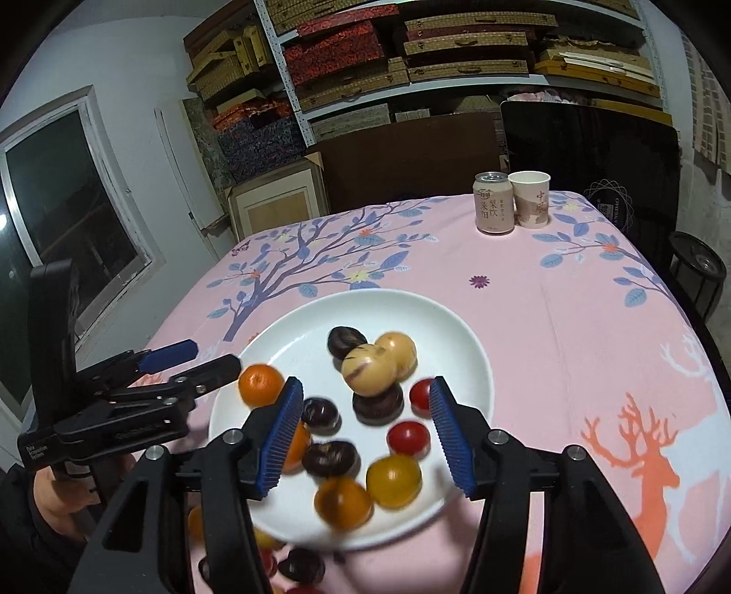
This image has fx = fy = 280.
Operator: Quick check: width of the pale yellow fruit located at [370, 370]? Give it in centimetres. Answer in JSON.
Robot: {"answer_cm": 4.6}
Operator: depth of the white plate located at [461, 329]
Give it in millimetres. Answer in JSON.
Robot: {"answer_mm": 240}
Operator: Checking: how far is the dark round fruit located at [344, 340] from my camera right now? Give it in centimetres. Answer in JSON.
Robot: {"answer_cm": 27.3}
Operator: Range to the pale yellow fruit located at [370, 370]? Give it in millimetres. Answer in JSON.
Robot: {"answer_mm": 213}
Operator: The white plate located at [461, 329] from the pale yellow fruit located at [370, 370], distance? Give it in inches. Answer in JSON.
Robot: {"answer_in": 3.5}
